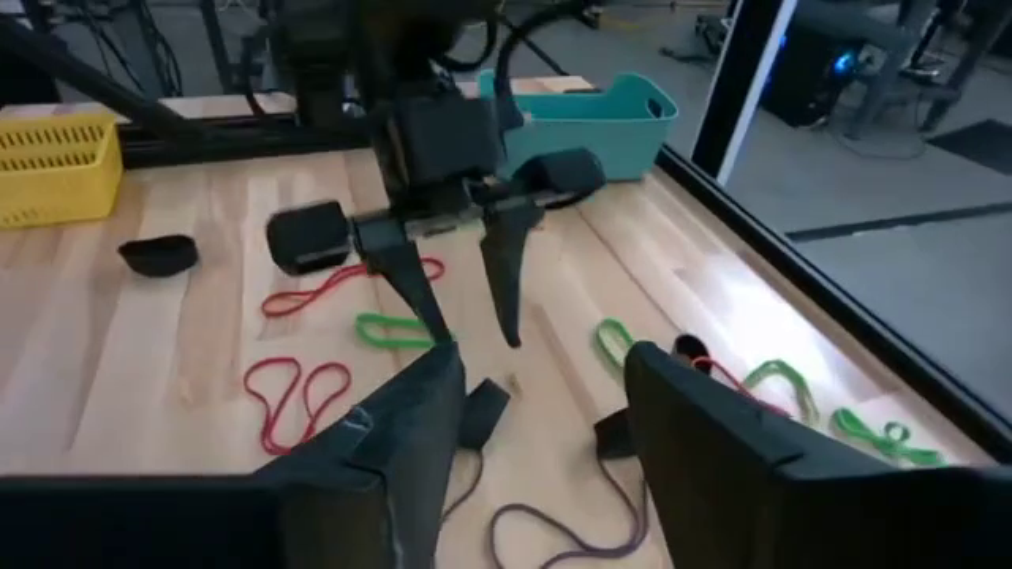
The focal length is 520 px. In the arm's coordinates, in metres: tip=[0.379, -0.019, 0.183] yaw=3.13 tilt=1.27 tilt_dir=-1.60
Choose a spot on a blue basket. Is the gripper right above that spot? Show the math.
Blue basket: pixel (634, 127)
Where the gripper would land: below the picture
Offset right in the picture ≈ 0.125 m
Offset up in the picture ≈ 0.419 m
Picture right, in the arm's axes = (cos(yaw), sin(yaw)) = (cos(3.13), sin(3.13)) = (-1.000, 0.012)
Picture up, in the arm's axes = (-sin(yaw), cos(yaw)) = (-0.012, -1.000)
Move = offset right · picture right + offset up · picture up = 0.125 · (-1.000, 0.012) + 0.419 · (-0.012, -1.000) = (-0.130, -0.417) m
New position = tip + move = (0.379, -0.019) + (-0.130, -0.417) = (0.249, -0.436) m
Distance to move = √((-0.130)² + (-0.417)²) = 0.437 m
Lined up (within 0.02 m)? 0.437 ≥ 0.02, so no
